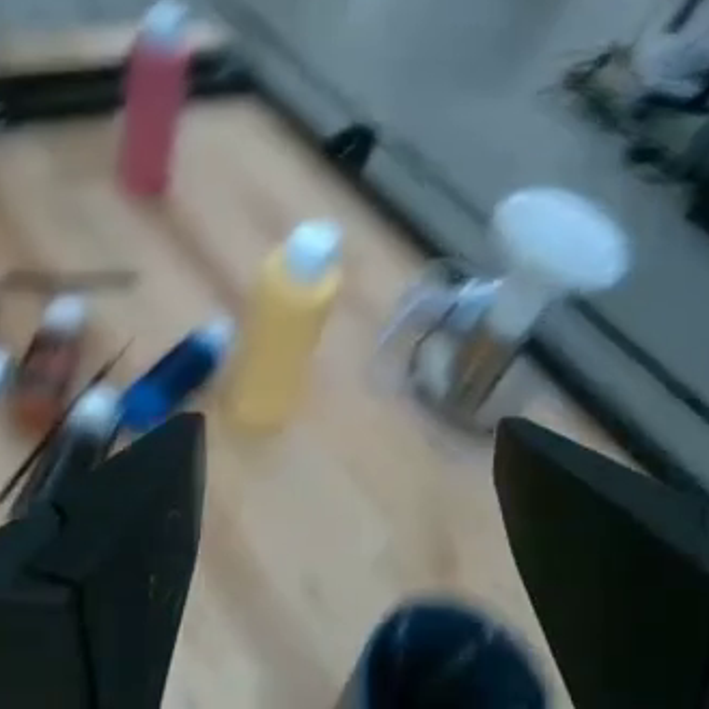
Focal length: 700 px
<question>Determine which of the white cap at (313, 244) and the thin dark paintbrush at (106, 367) is farther from the gripper's fingertips and name it.</question>
<answer>the thin dark paintbrush</answer>
<question>is the gripper left of the orange-brown bottle at (44, 376)? Return a boolean.</question>
<answer>false</answer>
<question>To bring the orange-brown bottle at (44, 376) to the blue bottle at (160, 393), is the motion to the right or to the left in the image?</question>
<answer>right</answer>
